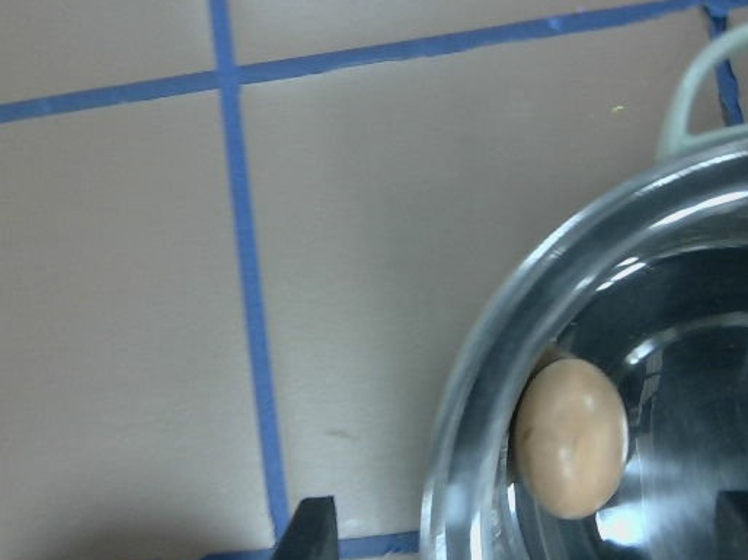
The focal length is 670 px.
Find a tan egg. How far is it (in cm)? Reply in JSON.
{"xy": [571, 422], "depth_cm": 25.8}
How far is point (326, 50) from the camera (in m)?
0.346
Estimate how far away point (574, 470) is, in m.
0.258
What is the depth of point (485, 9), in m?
0.344
